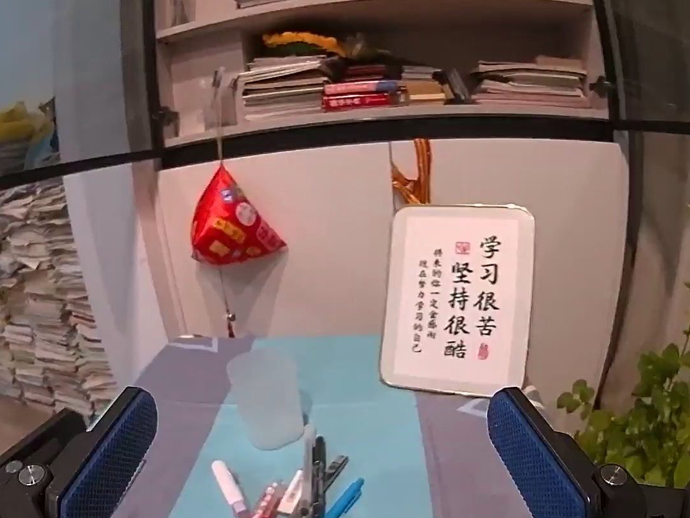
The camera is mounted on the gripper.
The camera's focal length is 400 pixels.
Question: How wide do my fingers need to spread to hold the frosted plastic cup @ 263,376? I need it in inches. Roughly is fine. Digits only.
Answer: 3

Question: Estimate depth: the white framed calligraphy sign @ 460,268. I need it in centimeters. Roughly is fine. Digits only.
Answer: 48

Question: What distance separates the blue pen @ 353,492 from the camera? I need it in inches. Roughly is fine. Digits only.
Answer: 13

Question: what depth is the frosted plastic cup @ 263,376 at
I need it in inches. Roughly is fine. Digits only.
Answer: 16

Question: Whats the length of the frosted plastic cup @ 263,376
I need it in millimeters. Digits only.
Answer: 115

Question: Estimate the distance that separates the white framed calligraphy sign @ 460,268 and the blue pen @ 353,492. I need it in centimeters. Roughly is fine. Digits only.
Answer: 30

